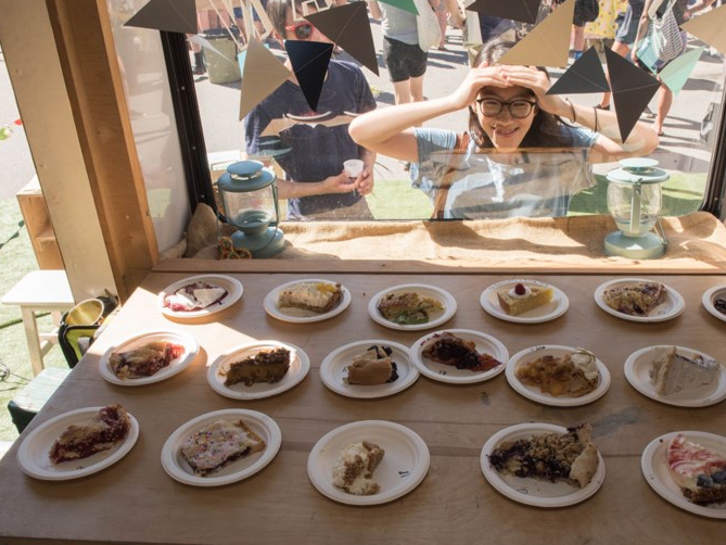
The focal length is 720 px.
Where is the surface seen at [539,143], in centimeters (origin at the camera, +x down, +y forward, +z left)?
(-43, 236, -59)

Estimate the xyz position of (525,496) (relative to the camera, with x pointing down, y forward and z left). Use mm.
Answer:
(409, 1275, -297)

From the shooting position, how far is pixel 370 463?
1.39 m

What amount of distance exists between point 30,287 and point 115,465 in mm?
1582

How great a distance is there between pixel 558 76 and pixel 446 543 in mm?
1554

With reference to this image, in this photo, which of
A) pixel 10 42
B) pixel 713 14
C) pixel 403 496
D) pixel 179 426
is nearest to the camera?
pixel 403 496

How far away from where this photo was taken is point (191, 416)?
1594 mm

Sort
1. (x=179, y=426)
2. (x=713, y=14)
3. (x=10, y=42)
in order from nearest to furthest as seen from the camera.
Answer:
(x=179, y=426), (x=713, y=14), (x=10, y=42)

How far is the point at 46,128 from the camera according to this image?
235 centimetres

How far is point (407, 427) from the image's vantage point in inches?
59.0

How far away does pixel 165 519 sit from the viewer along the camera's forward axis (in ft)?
4.32

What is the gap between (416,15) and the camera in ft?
7.16

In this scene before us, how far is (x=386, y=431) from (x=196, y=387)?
48cm

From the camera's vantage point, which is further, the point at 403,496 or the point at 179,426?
the point at 179,426

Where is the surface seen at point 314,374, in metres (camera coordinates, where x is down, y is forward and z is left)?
(0.24, 1.71, 0.11)

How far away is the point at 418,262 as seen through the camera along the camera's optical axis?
2.22m

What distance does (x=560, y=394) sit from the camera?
1552 mm

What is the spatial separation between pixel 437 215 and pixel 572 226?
0.48 meters

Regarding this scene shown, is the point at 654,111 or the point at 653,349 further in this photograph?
the point at 654,111

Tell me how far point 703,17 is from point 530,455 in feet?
4.35

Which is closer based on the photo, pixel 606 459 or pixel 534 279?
pixel 606 459

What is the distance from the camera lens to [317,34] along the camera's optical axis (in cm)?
223

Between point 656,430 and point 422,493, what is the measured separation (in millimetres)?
519
